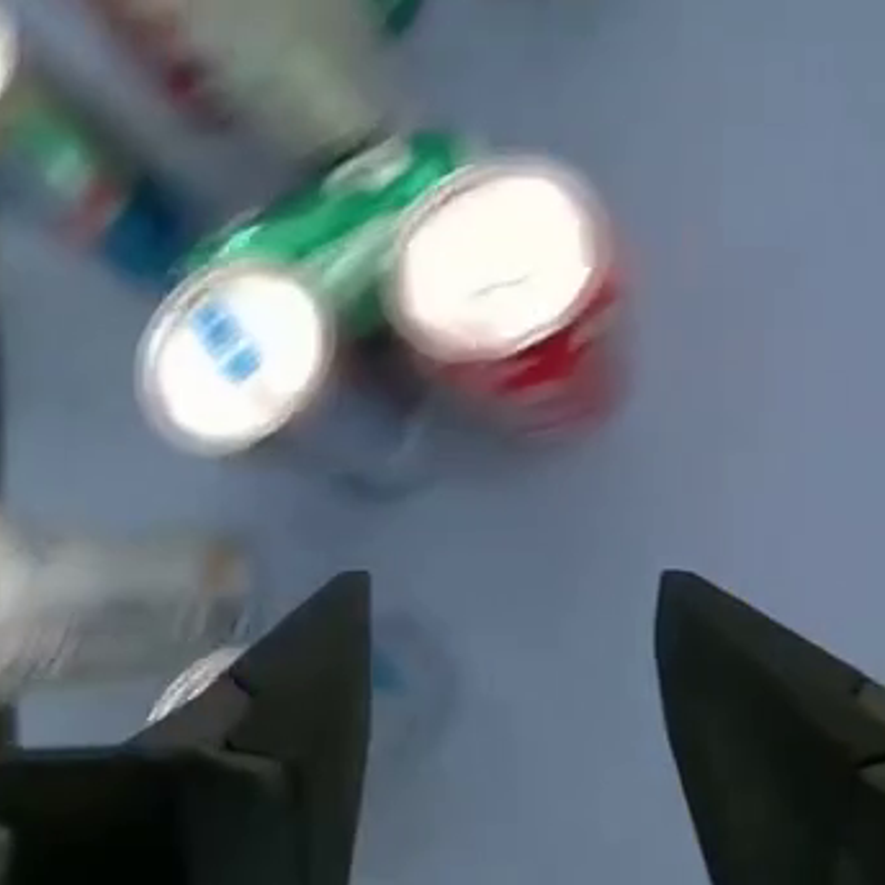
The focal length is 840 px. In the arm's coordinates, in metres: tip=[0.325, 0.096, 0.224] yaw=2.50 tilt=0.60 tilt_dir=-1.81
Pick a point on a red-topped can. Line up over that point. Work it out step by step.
Red-topped can: at (497, 271)
Going straight down, the gripper lands at: (619, 621)
Offset right in the picture ≈ -0.019 m
Offset up in the picture ≈ 0.084 m
Picture right, in the arm's axes = (cos(yaw), sin(yaw)) = (cos(2.50), sin(2.50)) = (-0.801, 0.598)
Picture up, in the arm's axes = (-sin(yaw), cos(yaw)) = (-0.598, -0.801)
Move = offset right × picture right + offset up × picture up = -0.019 × (-0.801, 0.598) + 0.084 × (-0.598, -0.801) = (-0.035, -0.079) m
Target = tip + move = (0.325, 0.096) + (-0.035, -0.079) = (0.290, 0.017) m
Distance to move = √((-0.035)² + (-0.079)²) = 0.086 m
Lined up to begin with (within 0.02 m)? 0.086 ≥ 0.02, so no
